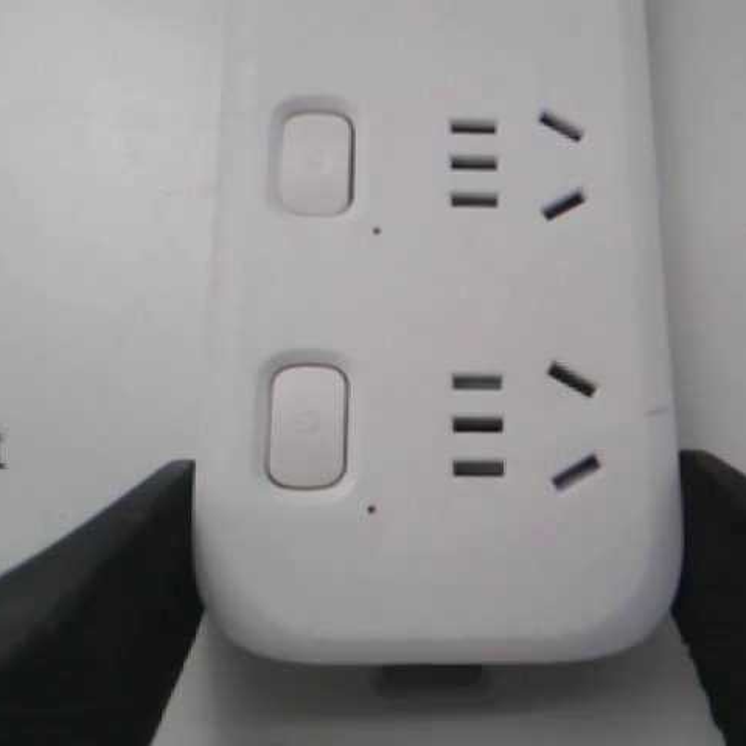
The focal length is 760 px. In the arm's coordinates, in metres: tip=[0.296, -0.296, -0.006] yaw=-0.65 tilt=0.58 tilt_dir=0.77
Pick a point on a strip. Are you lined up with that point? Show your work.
Strip: pixel (432, 311)
Spot straight below the gripper: (439, 542)
Gap right in the picture ≈ -0.002 m
Gap up in the picture ≈ 0.032 m
Picture right, in the arm's axes = (cos(yaw), sin(yaw)) = (cos(-0.65), sin(-0.65)) = (0.796, -0.605)
Picture up, in the arm's axes = (-sin(yaw), cos(yaw)) = (0.605, 0.796)
Move = gap right × picture right + gap up × picture up = -0.002 × (0.796, -0.605) + 0.032 × (0.605, 0.796) = (0.018, 0.027) m
Target = tip + move = (0.296, -0.296) + (0.018, 0.027) = (0.314, -0.269) m
Distance to move = √(0.018² + 0.027²) = 0.032 m
Lined up (within 0.02 m)? 0.032 ≥ 0.02, so no
